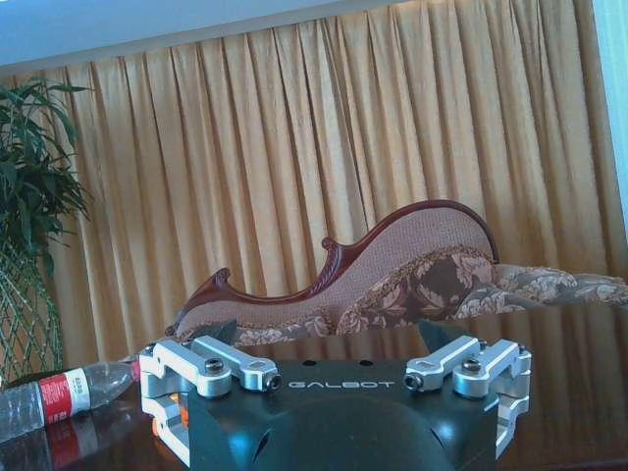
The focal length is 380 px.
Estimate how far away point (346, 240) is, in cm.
237.4
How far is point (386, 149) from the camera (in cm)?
246.2
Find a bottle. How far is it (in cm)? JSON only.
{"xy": [35, 404], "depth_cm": 50.6}
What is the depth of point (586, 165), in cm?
233.9
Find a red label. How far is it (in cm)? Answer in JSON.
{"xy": [55, 390], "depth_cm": 52.7}
